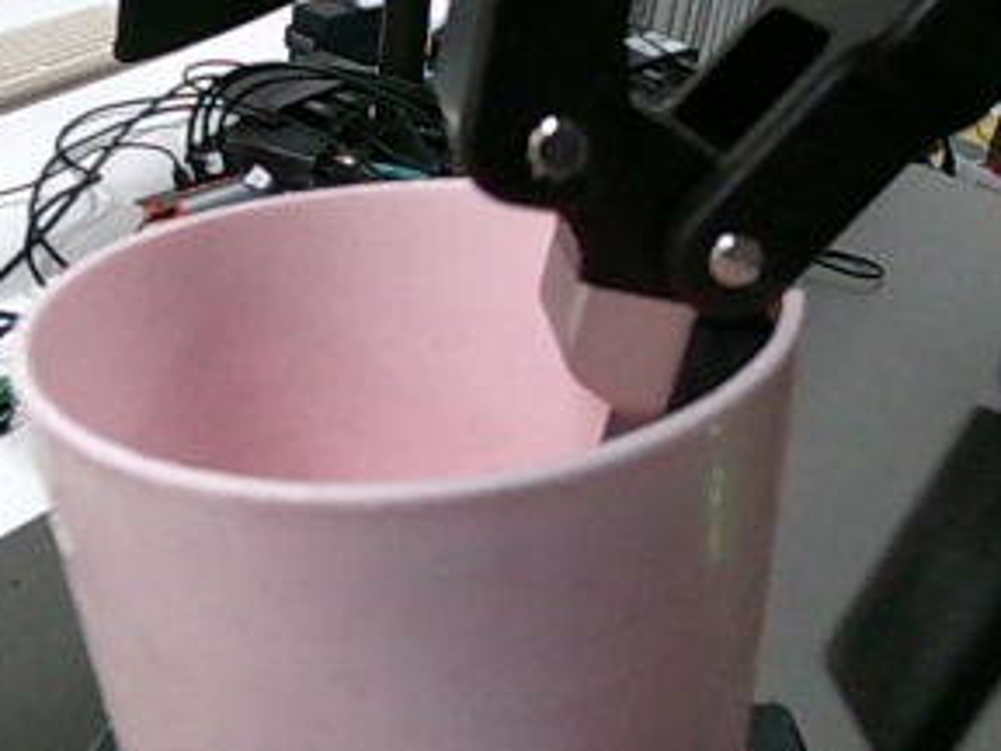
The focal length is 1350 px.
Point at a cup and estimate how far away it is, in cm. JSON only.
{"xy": [418, 634], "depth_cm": 9.2}
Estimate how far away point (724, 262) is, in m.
0.125
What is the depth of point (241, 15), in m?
1.033
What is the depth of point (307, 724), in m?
0.098
